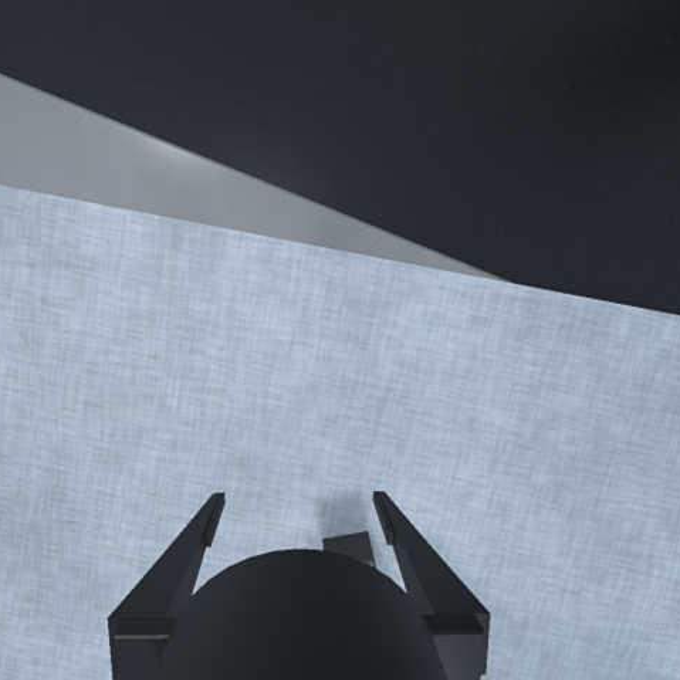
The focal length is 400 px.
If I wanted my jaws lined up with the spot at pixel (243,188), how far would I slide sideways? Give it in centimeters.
3.4 centimeters to the left
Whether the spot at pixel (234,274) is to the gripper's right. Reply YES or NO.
NO
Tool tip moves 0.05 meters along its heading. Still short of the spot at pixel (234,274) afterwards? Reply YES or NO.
YES
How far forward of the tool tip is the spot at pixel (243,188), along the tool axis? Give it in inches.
about 3.6 inches
